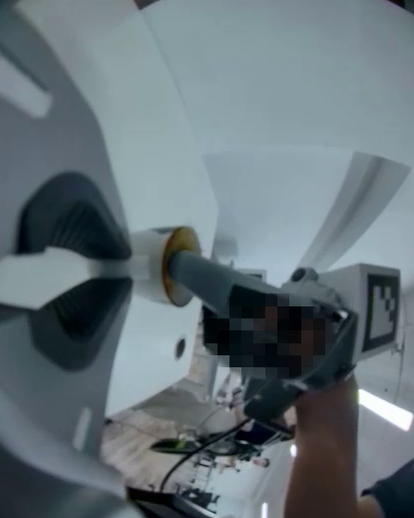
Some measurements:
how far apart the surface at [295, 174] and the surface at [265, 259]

roughly 34 in

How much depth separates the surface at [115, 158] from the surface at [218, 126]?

roughly 6 in

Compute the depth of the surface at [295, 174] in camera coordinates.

roughly 21 in

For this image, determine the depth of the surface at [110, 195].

roughly 3 in

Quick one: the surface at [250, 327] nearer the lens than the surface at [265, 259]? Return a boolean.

true

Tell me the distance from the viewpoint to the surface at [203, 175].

roughly 17 in

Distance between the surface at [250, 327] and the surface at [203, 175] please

roughly 18 in

